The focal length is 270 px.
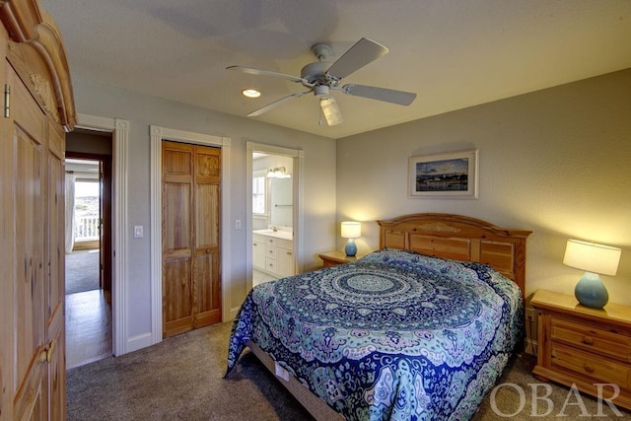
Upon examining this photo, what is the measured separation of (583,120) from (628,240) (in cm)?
104

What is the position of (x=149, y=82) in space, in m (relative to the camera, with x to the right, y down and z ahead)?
(-1.45, -1.12, 2.37)

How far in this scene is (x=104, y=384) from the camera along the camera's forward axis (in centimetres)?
215

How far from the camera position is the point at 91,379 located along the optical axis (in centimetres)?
221

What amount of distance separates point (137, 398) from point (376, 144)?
3.70 m

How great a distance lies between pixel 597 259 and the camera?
2.04 meters

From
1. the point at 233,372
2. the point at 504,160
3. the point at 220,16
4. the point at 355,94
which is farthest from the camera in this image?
the point at 504,160

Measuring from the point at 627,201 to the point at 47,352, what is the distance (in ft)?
12.2

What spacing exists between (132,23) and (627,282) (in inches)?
158

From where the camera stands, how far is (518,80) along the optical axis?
2.31 m

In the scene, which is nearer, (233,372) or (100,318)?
(233,372)

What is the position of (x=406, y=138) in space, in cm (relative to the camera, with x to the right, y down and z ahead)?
(119, -94, 353)

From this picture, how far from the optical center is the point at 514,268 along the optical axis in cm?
266

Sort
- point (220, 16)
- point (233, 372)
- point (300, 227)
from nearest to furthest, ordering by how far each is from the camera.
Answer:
point (220, 16), point (233, 372), point (300, 227)

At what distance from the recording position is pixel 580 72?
7.18 ft

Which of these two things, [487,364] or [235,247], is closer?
[487,364]

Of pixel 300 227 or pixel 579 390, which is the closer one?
pixel 579 390

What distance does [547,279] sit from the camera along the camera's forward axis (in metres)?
2.51

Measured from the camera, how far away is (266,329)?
2076 mm

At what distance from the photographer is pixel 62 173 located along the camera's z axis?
4.69 ft

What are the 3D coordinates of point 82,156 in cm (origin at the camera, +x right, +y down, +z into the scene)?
(-332, -77, 385)

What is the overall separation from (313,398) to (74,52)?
284cm

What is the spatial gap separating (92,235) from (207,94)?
7.95 meters
